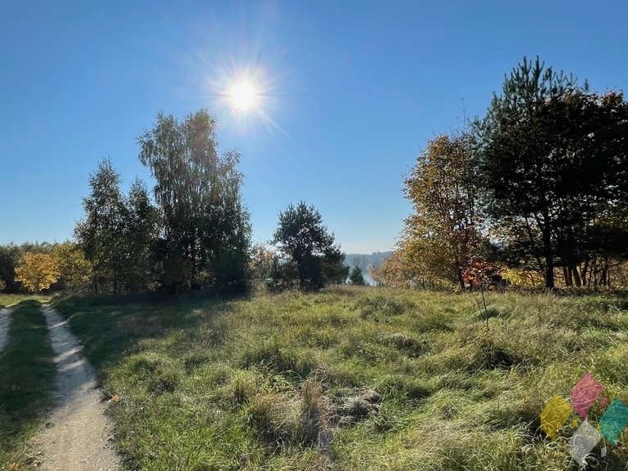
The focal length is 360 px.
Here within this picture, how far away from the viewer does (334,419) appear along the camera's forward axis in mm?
5433

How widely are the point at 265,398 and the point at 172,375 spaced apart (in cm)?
314

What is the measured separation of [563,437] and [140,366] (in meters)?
8.35

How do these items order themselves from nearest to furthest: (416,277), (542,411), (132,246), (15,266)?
(542,411), (132,246), (416,277), (15,266)

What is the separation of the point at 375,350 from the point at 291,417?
3555mm

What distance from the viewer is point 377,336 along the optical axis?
9.39 meters

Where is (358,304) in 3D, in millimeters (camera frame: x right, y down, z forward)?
(1748, 2877, 14957)

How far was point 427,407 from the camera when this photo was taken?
18.4 ft

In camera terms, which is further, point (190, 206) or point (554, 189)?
point (190, 206)

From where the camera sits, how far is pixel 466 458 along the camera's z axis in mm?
3991

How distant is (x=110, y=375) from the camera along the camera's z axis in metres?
8.12

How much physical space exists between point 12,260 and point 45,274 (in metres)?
14.2

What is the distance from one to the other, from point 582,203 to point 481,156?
4753mm

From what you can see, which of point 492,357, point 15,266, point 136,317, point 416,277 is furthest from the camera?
point 15,266

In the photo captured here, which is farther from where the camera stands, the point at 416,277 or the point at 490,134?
the point at 416,277

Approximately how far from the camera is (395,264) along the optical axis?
42.1 meters

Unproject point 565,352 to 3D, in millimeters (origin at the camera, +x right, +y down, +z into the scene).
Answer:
(4499, 2130, 7020)

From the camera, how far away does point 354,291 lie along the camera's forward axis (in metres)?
21.4

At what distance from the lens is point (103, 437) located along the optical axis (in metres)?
5.41

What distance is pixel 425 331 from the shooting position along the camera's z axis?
33.5 feet

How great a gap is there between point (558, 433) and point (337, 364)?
4.05m

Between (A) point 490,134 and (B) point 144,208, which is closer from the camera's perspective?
(A) point 490,134

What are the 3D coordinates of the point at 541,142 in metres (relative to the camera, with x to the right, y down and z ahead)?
(10.06, -4.17, 17.33)
